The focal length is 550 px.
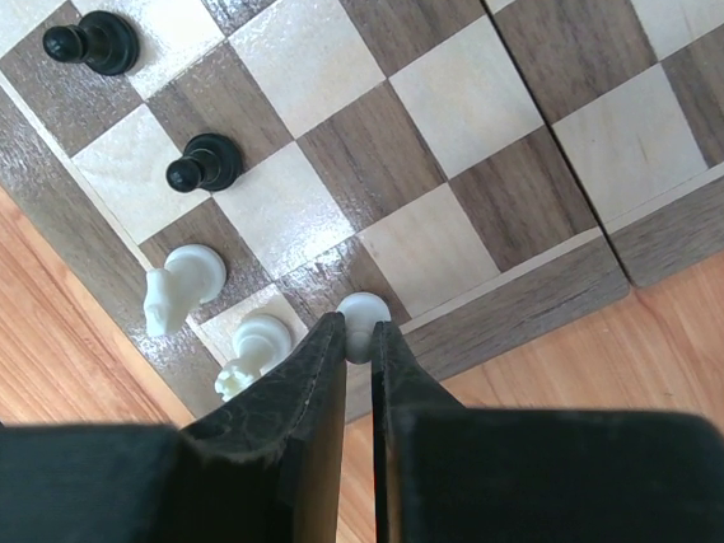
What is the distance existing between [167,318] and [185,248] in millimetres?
27

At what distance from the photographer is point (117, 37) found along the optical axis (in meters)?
0.14

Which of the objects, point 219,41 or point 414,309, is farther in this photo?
point 414,309

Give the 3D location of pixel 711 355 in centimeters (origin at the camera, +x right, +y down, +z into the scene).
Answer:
(11.9, 2.9, 18.1)

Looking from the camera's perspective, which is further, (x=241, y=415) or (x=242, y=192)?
(x=242, y=192)

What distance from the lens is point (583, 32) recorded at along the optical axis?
0.418ft

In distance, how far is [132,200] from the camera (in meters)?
0.16

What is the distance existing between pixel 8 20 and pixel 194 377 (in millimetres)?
114

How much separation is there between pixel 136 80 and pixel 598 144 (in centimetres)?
12.3

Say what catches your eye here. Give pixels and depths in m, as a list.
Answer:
- white knight [176, 289]: 0.149 m

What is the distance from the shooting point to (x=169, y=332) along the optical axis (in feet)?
0.47

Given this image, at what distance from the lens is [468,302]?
0.16 m

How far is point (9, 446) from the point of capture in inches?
1.33

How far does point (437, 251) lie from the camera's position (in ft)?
0.50

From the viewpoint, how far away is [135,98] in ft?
0.49

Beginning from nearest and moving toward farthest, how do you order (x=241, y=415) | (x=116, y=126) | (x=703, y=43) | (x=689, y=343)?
(x=241, y=415) → (x=703, y=43) → (x=116, y=126) → (x=689, y=343)

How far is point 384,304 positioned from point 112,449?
0.13 m

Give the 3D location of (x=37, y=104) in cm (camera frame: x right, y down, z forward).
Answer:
(-9.1, -4.7, 15.4)
